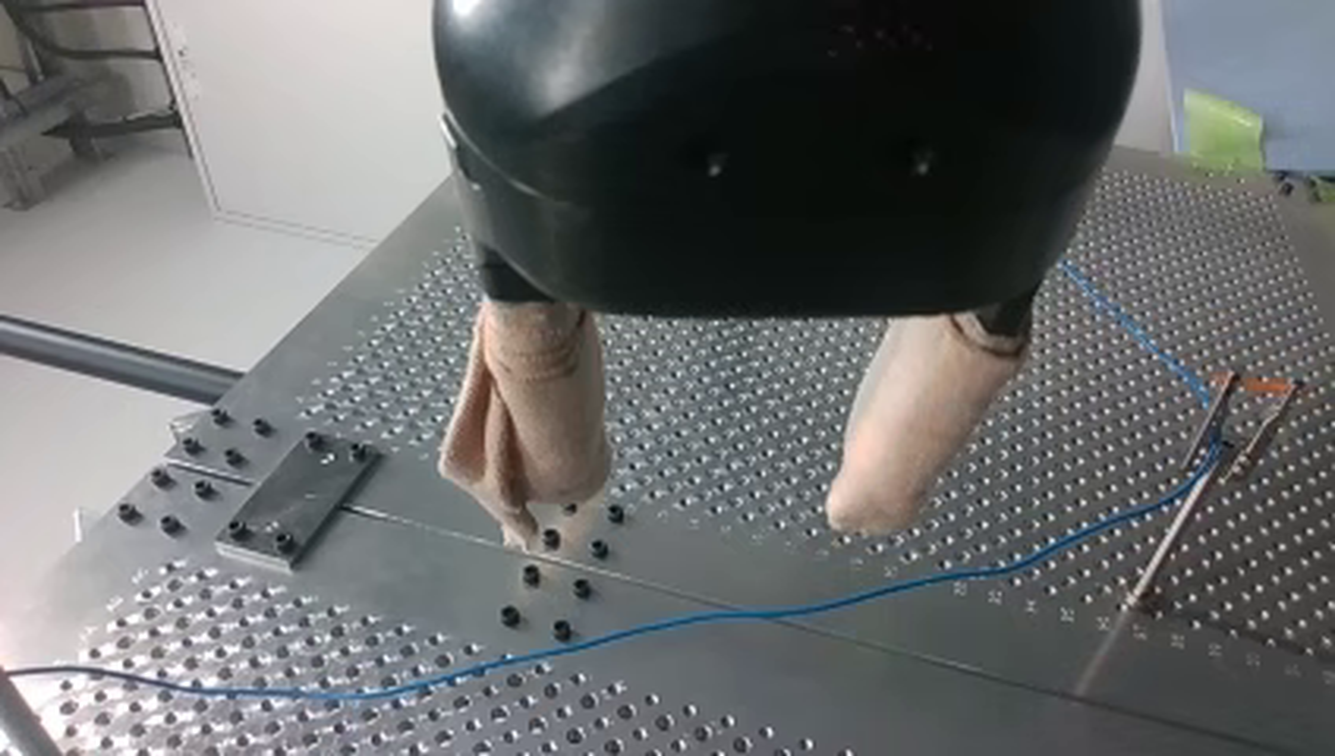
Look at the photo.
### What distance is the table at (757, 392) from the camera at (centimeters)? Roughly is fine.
About 69 centimeters from the camera.

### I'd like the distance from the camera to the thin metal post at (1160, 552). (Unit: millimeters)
About 533 millimeters.

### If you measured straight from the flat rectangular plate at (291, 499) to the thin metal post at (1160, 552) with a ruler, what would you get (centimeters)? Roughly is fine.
Close to 50 centimeters.

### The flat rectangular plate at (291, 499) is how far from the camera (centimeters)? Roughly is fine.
It's about 57 centimeters away.

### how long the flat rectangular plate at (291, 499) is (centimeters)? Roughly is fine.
About 10 centimeters.

